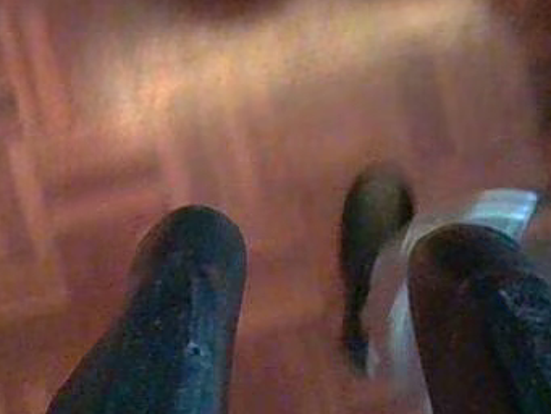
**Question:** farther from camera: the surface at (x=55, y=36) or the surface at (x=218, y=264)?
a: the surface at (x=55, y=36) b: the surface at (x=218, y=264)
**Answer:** a

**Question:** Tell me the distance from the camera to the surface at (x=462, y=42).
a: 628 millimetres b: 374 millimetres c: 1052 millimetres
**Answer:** a

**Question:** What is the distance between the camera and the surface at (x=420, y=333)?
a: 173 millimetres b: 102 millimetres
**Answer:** b

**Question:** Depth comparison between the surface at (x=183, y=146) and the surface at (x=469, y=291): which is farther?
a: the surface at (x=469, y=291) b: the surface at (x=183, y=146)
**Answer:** b

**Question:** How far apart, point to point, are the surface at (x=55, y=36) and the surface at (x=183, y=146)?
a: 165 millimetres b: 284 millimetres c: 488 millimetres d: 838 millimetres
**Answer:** a

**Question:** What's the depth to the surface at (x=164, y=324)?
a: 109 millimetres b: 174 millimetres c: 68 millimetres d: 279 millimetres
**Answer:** c

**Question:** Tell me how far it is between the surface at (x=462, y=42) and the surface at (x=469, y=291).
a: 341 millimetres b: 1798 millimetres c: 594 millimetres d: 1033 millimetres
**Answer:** c

